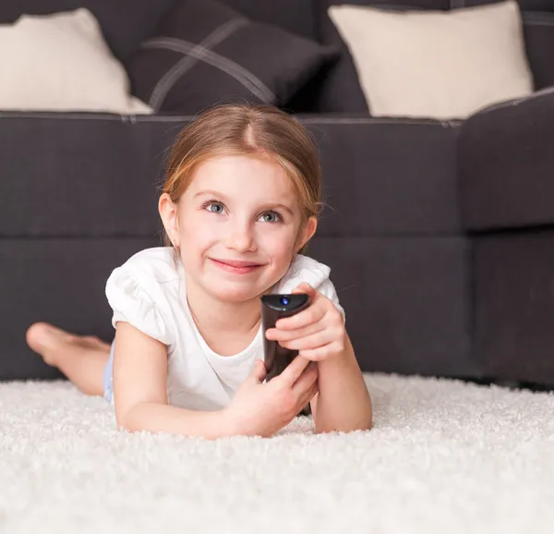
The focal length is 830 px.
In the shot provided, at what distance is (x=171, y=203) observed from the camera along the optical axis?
1.19 metres

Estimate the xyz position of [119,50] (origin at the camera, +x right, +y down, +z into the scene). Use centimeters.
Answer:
(-42, -58, 223)

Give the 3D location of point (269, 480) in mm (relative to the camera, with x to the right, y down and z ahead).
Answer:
(-7, 183, 712)

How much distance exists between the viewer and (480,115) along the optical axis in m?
1.51

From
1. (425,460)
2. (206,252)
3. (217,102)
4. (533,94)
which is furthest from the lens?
(217,102)

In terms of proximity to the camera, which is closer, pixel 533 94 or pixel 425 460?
pixel 425 460

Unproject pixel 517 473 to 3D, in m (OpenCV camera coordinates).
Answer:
(0.21, 0.18, 0.74)

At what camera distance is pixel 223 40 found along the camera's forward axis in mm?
2047

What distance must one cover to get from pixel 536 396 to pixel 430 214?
442mm

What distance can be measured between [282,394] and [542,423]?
13.8 inches

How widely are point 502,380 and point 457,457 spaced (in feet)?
2.44

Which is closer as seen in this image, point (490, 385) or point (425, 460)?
point (425, 460)

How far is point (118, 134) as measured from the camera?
154 cm

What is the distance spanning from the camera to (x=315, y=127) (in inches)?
62.1

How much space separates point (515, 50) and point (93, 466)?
5.63ft

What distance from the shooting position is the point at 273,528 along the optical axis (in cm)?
59

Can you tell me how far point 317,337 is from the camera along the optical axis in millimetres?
930

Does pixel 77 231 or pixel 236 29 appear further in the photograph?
pixel 236 29

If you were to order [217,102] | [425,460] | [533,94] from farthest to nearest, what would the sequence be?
[217,102] > [533,94] > [425,460]

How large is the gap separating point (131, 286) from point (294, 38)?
108 cm

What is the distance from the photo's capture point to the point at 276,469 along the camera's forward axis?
2.47 feet

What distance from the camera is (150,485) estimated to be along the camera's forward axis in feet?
2.29

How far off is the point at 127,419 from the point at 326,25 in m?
1.54
